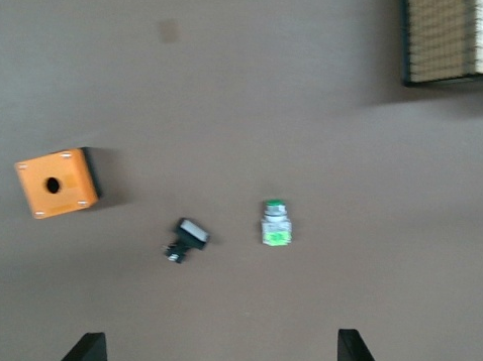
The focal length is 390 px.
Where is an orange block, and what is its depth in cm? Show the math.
Position in the image: (57, 182)
Edges: (25, 192), (89, 175)
Span in the image = √((89 - 25)² + (192 - 175)²) = 66 px
True span ≈ 8.1 cm
Depth = focal length × true span / span in the image = 390 × 8.1 / 66 = 47.9 cm
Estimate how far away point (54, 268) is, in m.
0.588
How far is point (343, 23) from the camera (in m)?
0.537
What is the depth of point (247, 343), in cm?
63.4
